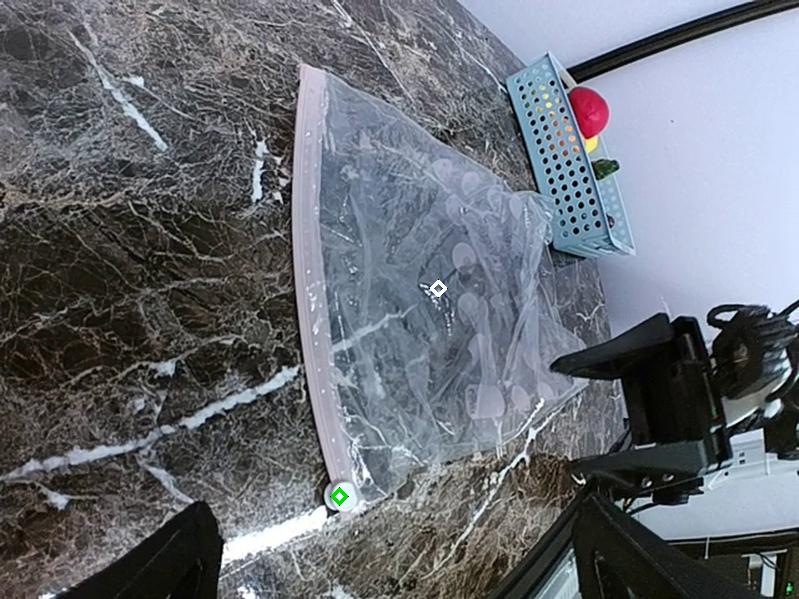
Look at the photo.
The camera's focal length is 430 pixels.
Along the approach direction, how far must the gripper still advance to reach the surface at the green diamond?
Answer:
3.1 in
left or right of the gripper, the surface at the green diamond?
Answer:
left
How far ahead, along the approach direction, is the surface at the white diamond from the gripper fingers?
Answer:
9.0 in
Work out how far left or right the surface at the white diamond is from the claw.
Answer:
right 1.3 in
